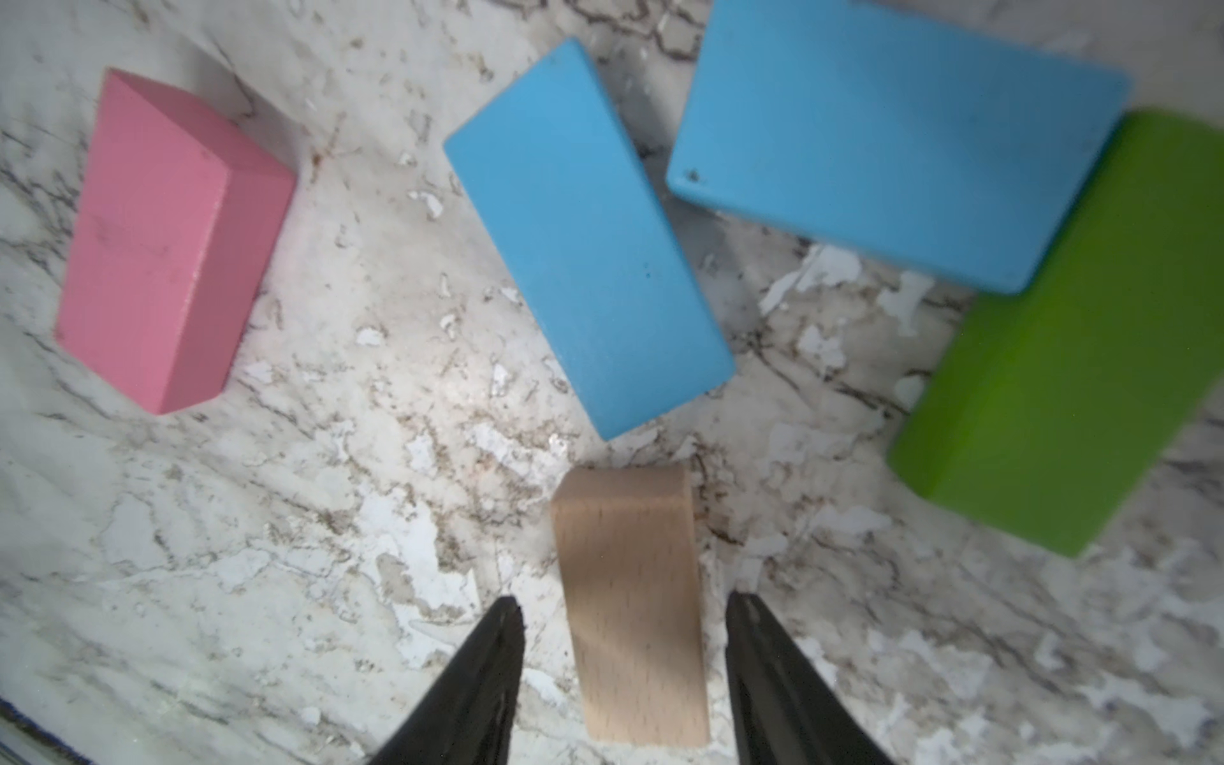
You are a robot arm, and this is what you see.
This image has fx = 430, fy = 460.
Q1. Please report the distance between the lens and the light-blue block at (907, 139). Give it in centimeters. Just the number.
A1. 6.3

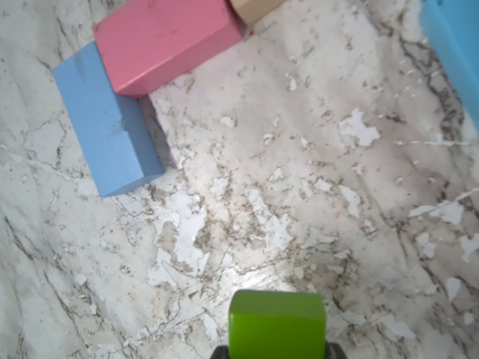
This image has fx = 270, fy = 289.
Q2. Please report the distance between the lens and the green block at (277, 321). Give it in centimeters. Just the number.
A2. 8.1

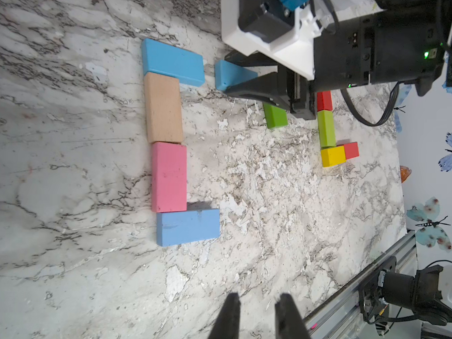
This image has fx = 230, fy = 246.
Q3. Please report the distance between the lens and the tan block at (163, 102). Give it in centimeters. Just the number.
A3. 21.4

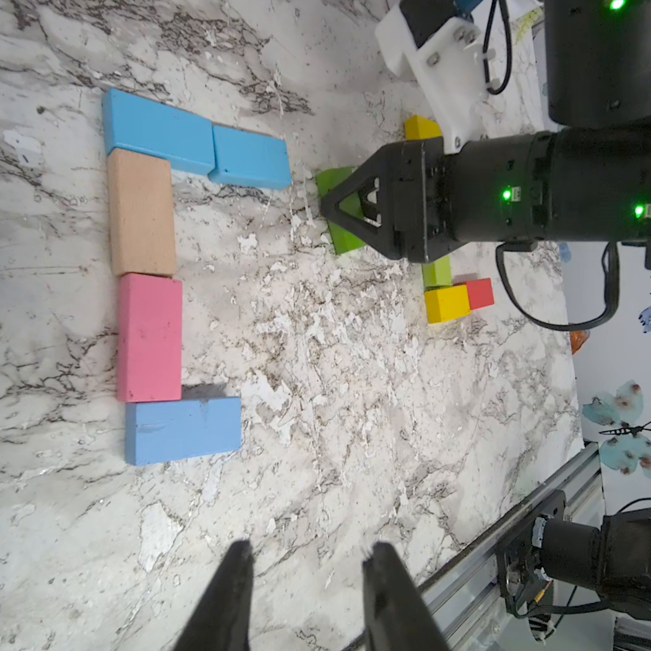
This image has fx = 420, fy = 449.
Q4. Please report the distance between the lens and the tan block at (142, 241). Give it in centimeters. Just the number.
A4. 21.6

